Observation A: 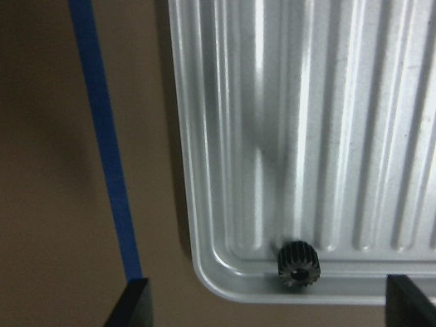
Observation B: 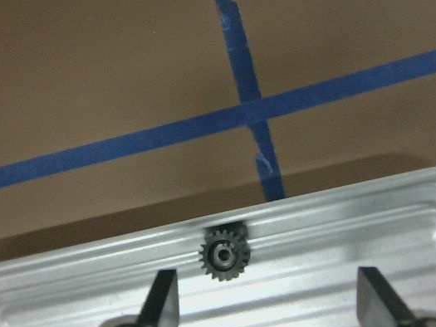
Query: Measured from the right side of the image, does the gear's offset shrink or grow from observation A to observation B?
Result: grow
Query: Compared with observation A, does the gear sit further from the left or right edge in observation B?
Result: right
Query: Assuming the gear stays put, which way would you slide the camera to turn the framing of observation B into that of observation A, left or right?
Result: left
